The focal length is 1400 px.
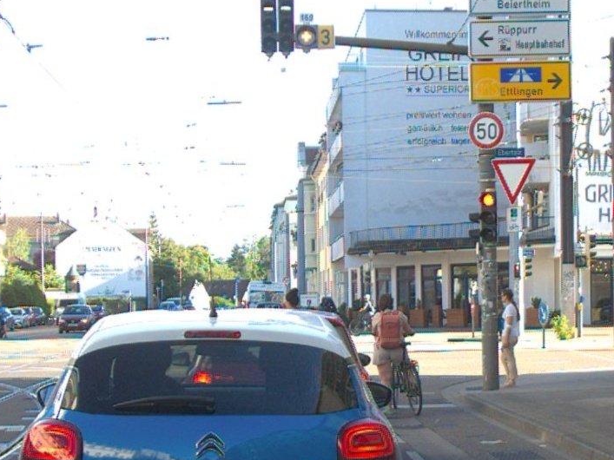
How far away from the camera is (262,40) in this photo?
76.3 feet

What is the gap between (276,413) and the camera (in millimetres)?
5611

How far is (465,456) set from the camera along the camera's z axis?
47.6 ft

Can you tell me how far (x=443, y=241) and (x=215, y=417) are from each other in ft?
201

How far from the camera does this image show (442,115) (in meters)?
74.5

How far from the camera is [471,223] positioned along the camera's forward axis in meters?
74.3

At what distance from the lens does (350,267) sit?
74.1 meters

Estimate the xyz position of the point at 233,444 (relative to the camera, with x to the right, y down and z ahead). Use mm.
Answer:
(-292, 812, 5553)

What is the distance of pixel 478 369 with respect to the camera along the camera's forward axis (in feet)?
97.7

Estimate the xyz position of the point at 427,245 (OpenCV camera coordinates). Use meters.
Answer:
(5.83, 0.71, 67.27)

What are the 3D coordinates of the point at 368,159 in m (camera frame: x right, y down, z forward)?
(3.27, -3.57, 74.24)

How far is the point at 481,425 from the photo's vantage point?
58.1 ft

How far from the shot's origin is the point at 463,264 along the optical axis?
6992 centimetres

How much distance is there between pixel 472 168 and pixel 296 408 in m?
69.5
